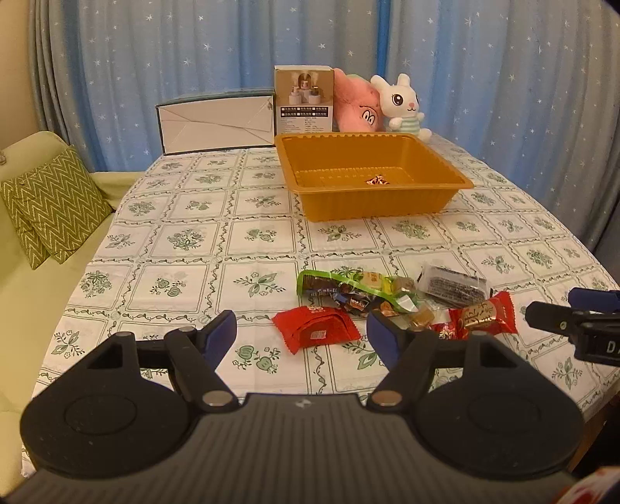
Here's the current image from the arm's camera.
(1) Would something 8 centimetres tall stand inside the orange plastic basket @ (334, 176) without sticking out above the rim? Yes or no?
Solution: no
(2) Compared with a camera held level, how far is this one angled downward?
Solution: approx. 40°
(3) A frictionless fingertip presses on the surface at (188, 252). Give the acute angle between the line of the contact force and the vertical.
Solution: approx. 0°
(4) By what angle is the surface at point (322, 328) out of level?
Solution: approx. 69°
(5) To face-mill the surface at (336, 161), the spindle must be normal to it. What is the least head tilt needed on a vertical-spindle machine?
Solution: approx. 76°
